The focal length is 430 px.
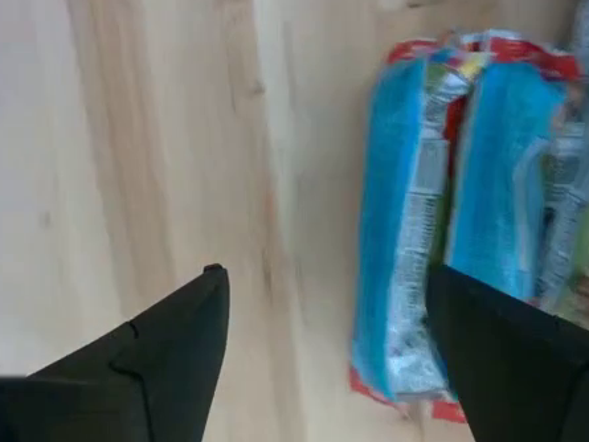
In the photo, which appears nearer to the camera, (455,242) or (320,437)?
(455,242)

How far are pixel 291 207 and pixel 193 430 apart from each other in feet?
0.315

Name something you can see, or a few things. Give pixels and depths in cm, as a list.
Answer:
- blue bar (438, 230): 14.3 cm

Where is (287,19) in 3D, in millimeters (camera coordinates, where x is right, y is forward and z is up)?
(-2, 159, 75)

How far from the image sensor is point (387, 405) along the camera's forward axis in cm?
16.5

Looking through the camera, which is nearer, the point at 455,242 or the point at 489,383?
the point at 489,383

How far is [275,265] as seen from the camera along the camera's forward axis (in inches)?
6.55

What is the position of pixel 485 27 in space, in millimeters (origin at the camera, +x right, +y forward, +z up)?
(67, 150, 68)

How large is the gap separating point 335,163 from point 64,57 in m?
0.116

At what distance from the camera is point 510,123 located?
134mm

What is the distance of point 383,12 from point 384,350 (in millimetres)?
118

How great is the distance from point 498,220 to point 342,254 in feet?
0.182

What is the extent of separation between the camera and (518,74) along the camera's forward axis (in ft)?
0.433

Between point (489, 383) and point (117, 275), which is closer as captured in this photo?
point (489, 383)

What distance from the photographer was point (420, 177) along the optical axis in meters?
0.139

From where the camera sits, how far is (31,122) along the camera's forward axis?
0.174 m

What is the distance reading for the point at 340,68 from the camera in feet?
0.518

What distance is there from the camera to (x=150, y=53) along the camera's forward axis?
16.6 centimetres
